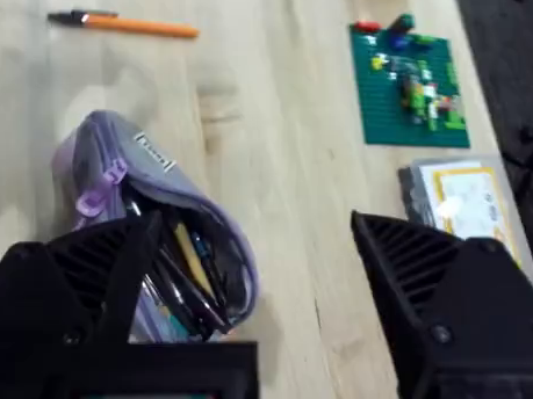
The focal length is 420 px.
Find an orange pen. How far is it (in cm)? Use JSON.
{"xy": [127, 27], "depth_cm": 43.0}
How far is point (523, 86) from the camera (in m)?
1.934
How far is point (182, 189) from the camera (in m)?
0.329
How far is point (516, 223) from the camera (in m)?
0.506
